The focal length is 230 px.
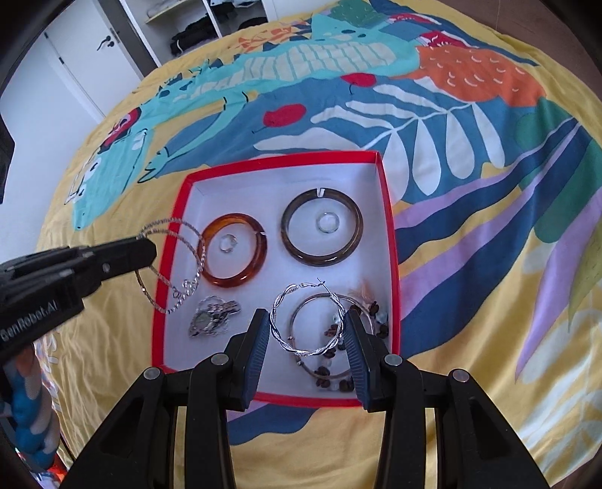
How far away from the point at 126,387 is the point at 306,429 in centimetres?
23.2

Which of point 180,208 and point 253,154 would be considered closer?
point 180,208

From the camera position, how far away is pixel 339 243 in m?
0.20

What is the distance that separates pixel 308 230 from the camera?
0.694 feet

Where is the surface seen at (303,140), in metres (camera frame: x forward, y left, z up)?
(0.234, 0.003, 0.129)

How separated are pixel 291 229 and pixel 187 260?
116 mm

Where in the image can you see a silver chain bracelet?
[177,263]

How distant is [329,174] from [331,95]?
158mm

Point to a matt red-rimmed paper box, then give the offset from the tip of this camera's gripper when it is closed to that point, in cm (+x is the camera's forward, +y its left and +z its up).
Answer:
[388, 226], offset (4.2, -6.2, 6.0)

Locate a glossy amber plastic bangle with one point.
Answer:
(232, 251)

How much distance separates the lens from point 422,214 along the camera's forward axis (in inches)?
7.51

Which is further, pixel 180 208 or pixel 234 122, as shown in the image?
pixel 234 122

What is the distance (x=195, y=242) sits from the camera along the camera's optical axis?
0.23m

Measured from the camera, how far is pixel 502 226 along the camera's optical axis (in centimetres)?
15.8

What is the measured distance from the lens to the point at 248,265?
0.667 ft

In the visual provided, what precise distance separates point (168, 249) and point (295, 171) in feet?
0.48

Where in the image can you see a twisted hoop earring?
[301, 350]

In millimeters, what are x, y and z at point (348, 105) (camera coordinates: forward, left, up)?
(258, -57, 201)

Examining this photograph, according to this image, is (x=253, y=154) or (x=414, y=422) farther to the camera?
(x=253, y=154)

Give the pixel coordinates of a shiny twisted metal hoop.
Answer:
(307, 320)

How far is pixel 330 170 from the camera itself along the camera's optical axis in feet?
0.70

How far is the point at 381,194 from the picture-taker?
0.19 metres
